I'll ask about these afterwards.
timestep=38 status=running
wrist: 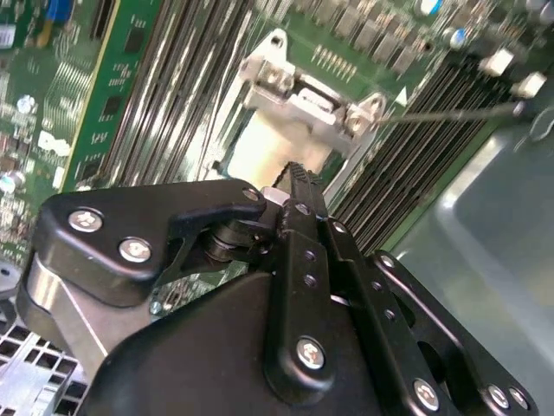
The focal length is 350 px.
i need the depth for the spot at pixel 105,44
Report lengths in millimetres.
Around 123 millimetres
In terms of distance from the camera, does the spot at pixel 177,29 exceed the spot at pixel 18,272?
No
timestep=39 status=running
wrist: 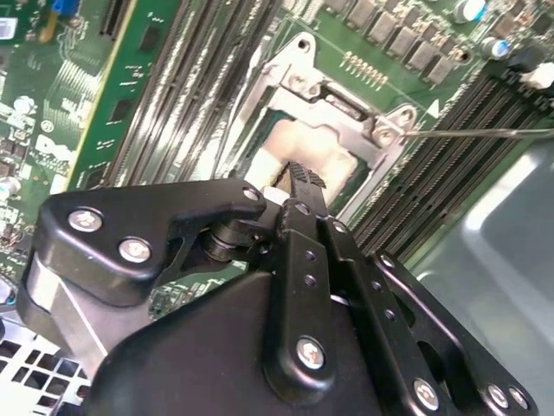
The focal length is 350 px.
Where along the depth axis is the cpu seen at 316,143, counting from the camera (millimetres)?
Around 154 millimetres
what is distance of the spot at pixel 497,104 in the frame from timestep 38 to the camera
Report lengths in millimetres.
Around 166 millimetres
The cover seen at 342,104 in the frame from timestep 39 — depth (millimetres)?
Around 149 millimetres
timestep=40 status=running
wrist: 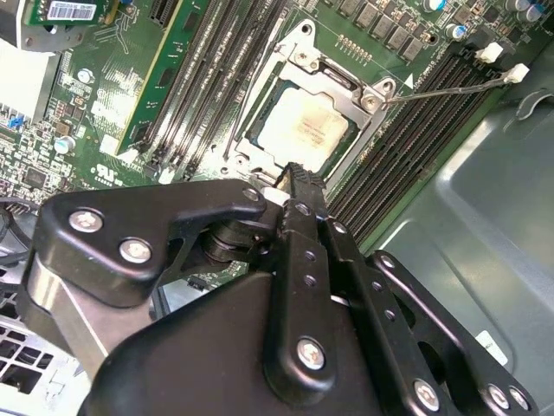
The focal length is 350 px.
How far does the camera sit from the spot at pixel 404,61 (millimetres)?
Around 190 millimetres
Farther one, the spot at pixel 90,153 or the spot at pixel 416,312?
The spot at pixel 90,153
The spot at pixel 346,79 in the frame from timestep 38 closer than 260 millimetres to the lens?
Yes
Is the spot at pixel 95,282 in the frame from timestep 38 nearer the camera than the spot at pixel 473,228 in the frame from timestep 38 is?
Yes
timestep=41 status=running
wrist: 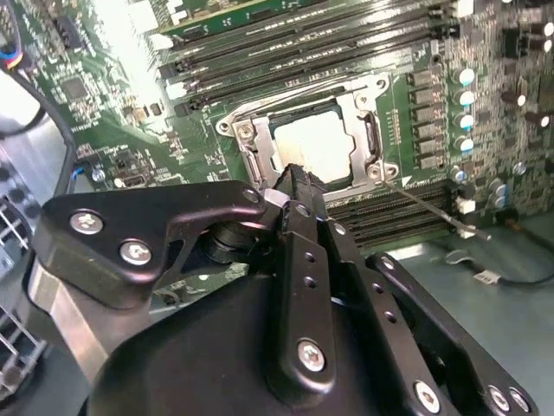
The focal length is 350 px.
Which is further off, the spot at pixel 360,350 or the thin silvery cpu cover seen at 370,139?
The thin silvery cpu cover seen at 370,139
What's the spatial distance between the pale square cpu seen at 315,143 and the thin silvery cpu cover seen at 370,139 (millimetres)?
Around 34 millimetres
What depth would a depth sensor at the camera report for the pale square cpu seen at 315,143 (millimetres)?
Around 203 millimetres
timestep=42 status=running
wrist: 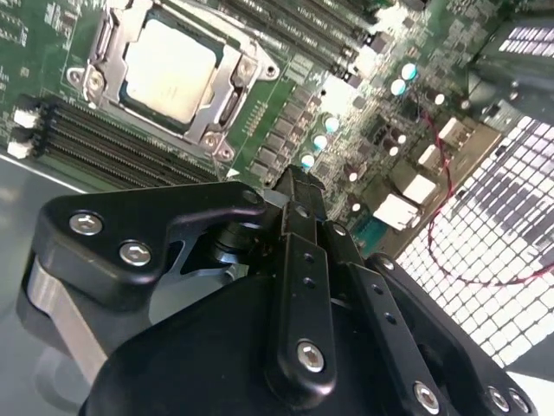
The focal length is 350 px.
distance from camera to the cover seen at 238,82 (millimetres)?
Around 191 millimetres
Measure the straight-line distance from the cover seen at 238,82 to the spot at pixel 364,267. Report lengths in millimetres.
Around 131 millimetres
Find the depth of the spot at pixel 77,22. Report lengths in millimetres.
Around 178 millimetres
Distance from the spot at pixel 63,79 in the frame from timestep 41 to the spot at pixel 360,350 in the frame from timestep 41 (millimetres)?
Around 207 millimetres
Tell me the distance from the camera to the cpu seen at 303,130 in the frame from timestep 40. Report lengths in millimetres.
Around 200 millimetres
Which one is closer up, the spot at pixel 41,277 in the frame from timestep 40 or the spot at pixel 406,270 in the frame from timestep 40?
The spot at pixel 41,277 in the frame from timestep 40
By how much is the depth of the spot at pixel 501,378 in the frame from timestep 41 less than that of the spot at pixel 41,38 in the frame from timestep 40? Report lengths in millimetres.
47 millimetres
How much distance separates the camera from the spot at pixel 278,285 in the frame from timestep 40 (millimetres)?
Around 79 millimetres
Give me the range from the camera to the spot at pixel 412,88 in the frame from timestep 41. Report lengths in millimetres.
Around 197 millimetres
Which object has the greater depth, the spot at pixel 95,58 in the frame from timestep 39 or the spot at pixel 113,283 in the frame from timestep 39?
The spot at pixel 95,58 in the frame from timestep 39
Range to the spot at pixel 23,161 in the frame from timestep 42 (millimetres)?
Around 210 millimetres
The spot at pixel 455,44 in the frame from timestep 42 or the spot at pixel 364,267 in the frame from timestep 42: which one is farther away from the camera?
The spot at pixel 455,44 in the frame from timestep 42
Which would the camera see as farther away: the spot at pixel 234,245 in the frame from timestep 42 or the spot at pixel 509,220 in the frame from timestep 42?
The spot at pixel 509,220 in the frame from timestep 42
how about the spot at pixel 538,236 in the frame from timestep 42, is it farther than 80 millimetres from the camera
Yes
